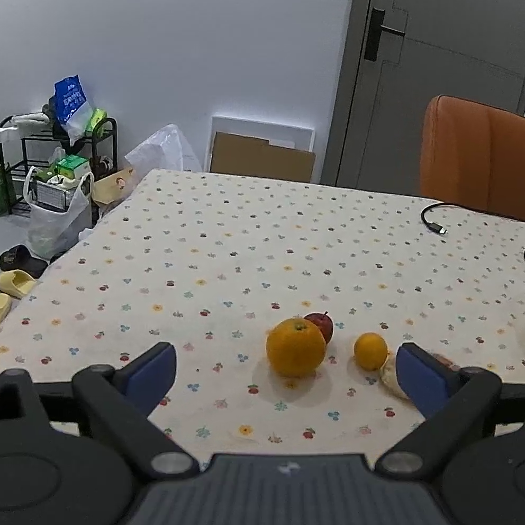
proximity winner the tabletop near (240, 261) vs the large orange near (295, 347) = the large orange
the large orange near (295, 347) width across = 3.9 centimetres
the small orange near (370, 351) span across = 2.5 centimetres
